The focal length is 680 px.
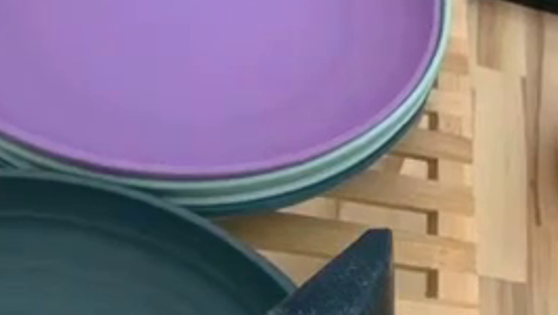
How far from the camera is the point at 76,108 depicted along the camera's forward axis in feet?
0.764

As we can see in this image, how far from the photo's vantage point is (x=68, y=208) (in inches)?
8.47

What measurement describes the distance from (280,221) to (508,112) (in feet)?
1.139

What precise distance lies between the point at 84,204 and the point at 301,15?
0.114 meters

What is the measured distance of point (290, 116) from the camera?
0.241 m

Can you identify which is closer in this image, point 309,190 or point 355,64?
point 309,190

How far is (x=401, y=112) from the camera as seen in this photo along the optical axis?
0.759ft

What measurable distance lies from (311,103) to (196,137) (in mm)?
42

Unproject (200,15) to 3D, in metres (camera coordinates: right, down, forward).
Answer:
(-0.029, -0.055, 0.273)

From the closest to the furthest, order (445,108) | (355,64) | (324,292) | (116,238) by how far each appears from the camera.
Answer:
(324,292), (116,238), (355,64), (445,108)

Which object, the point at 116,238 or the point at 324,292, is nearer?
the point at 324,292

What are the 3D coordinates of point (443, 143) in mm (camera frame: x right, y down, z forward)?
(71, -6, 289)

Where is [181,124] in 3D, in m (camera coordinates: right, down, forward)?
(-0.031, -0.011, 0.235)

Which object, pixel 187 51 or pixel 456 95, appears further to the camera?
pixel 456 95

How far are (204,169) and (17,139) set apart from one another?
51 millimetres

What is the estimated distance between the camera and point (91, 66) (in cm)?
24.8

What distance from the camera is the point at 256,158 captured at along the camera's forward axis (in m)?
0.226

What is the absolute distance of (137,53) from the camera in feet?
0.841

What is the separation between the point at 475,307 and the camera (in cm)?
24.2

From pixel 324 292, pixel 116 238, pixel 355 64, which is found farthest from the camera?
pixel 355 64

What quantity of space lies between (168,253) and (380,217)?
0.087 meters

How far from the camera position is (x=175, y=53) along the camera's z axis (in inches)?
10.19
